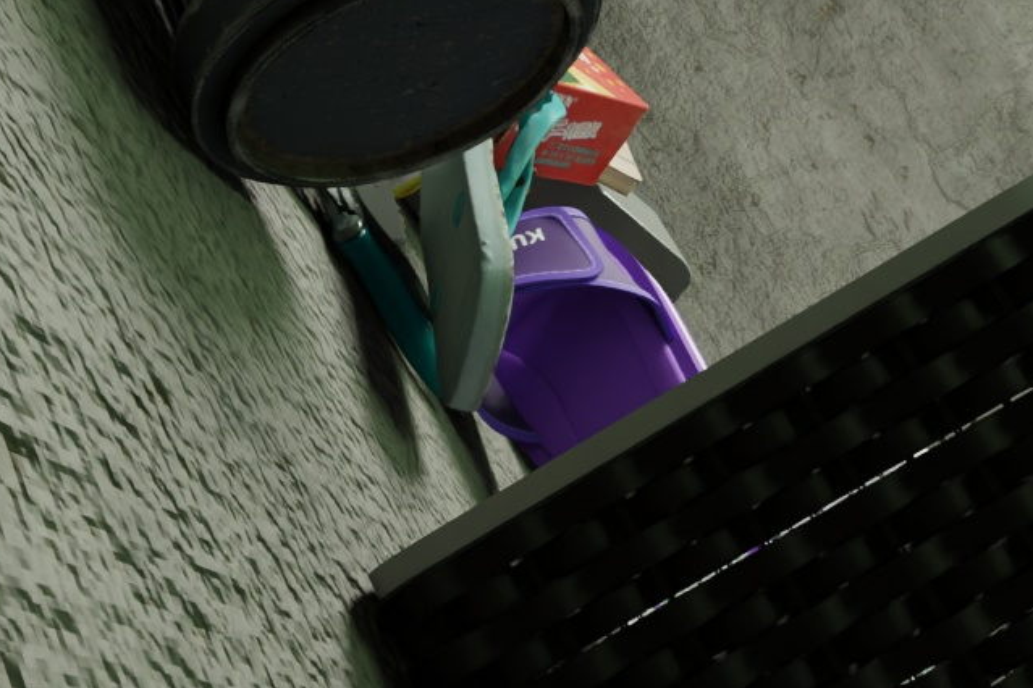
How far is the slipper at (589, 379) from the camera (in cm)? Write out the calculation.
Opposite edges: (549, 207), (397, 588)
Actual span across the line of sight: about 19.1 cm
Apparent span = sqrt((549 - 397)^2 + (588 - 207)^2) = 410 px
Focal length: about 1480 px
Distance from the camera = focal length * actual span / apparent span = 1480 * 19.1 / 410 = 68.9 cm
